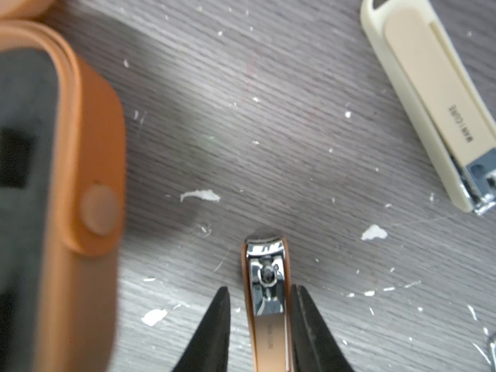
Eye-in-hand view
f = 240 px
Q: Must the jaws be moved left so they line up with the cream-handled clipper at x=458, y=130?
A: no
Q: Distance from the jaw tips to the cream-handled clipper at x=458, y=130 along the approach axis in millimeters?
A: 14 mm
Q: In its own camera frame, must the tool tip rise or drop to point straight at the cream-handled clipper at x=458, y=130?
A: up
